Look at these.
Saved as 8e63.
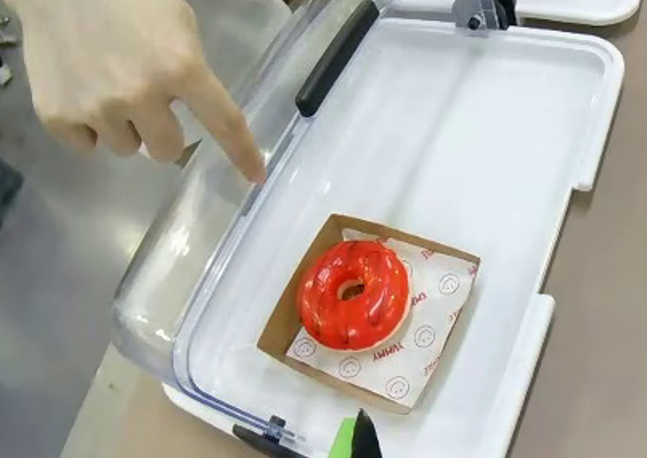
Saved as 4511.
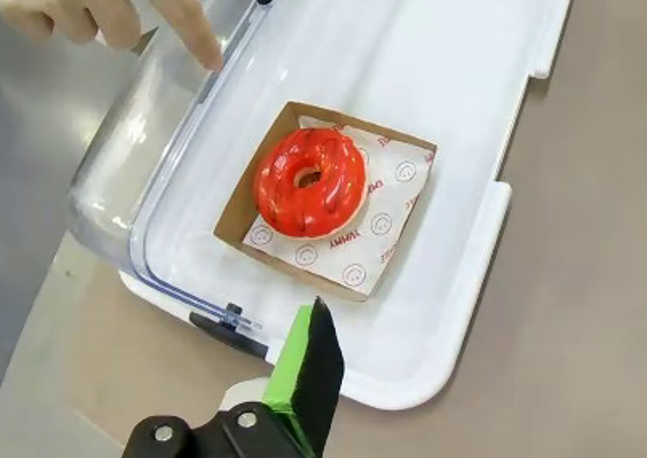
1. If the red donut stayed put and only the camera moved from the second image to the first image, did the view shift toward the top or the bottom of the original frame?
the top
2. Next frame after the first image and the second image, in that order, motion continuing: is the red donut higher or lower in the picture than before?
higher
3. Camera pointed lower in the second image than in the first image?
yes
